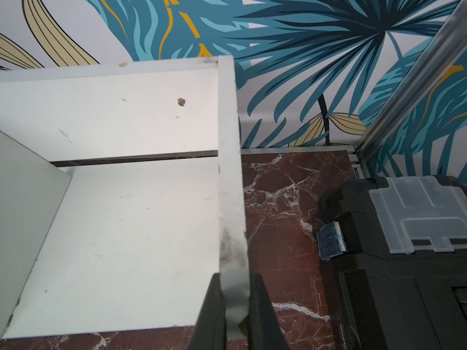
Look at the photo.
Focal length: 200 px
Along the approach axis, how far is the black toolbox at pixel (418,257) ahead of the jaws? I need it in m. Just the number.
0.109
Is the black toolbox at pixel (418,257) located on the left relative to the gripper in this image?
no
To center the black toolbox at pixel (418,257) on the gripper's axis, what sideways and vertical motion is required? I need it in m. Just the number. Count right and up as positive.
(0.217, -0.104)
